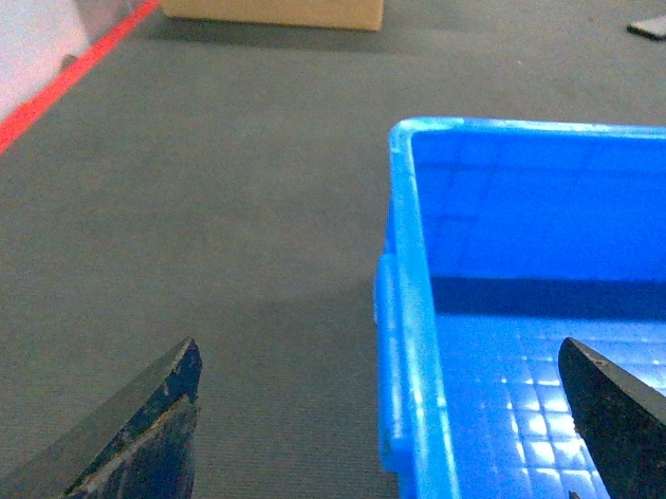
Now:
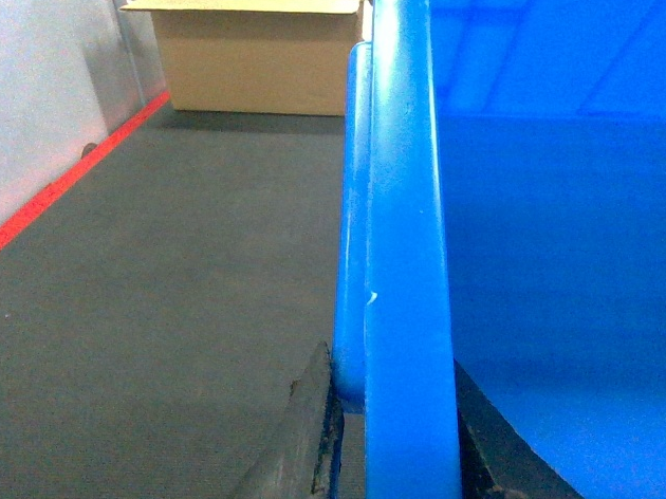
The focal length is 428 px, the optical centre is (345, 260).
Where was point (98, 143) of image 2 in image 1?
[79, 55]
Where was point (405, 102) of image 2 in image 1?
moved
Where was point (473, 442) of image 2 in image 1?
on the gripper
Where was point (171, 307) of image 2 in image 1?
[175, 251]
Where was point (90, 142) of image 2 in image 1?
[69, 54]
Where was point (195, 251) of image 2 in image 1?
[198, 186]
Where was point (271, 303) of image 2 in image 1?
[286, 251]
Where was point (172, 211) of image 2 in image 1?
[170, 140]
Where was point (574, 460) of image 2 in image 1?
hidden
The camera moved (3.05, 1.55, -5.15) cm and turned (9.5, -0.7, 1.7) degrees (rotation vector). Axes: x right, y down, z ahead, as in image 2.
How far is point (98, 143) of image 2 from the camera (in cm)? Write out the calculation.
Same point in image 1: (79, 55)
Lens distortion: small
With the camera's turn undone = (79, 55) rotated by (-9.5, 0.7, -1.7) degrees = (97, 145)
Disparity in y = 145 - 143 = 2 px, too small to triangulate
Depth: about 88.9 cm
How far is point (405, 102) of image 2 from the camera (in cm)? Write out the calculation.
Same point in image 1: it moved, so can't triangulate
Depth: about 9.7 cm
